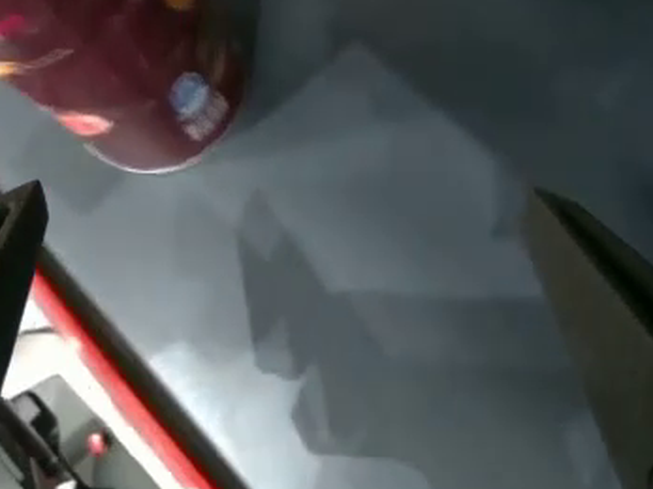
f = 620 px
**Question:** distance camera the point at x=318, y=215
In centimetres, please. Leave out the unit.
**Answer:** 21.7

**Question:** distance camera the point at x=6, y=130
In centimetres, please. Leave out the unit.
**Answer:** 23.0

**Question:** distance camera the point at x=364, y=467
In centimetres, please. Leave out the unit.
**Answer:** 20.3

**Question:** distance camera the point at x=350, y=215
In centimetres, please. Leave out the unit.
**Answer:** 21.6

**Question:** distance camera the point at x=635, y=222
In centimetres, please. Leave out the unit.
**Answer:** 21.2

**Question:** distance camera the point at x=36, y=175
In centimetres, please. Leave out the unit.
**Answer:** 22.5

